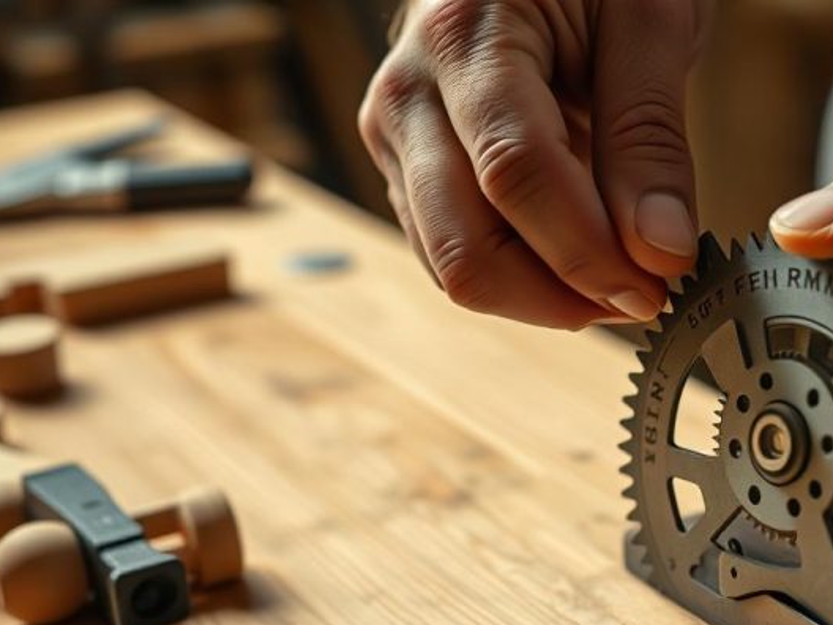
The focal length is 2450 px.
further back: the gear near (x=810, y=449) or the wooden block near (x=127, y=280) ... the wooden block
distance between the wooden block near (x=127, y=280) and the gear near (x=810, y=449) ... 0.366 m
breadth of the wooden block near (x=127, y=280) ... 0.024 m
